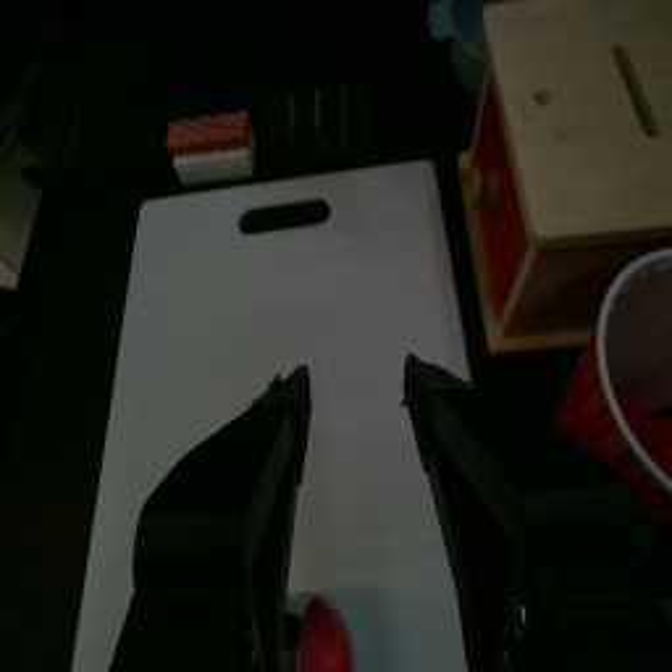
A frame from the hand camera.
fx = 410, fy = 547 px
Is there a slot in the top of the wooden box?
Yes, there is.
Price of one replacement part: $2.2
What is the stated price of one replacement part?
$2.2
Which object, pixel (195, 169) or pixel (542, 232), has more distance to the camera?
pixel (195, 169)
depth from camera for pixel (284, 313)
0.316 m
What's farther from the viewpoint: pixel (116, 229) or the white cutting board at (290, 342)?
pixel (116, 229)
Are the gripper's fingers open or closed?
They are open.
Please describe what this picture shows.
In a dimly lit scene, two black gripper fingers extend over a white cutting board on a dark surface, with a wooden box with a slot in its top, a red cup with a white rim and a small red and white block nearby.
